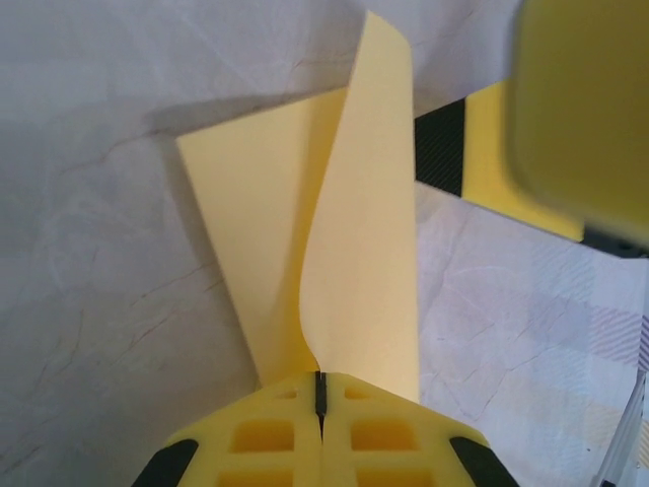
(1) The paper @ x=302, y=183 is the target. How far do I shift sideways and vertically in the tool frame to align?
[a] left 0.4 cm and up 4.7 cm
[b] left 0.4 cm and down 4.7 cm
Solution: a
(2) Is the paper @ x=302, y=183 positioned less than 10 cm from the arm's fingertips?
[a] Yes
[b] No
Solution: a
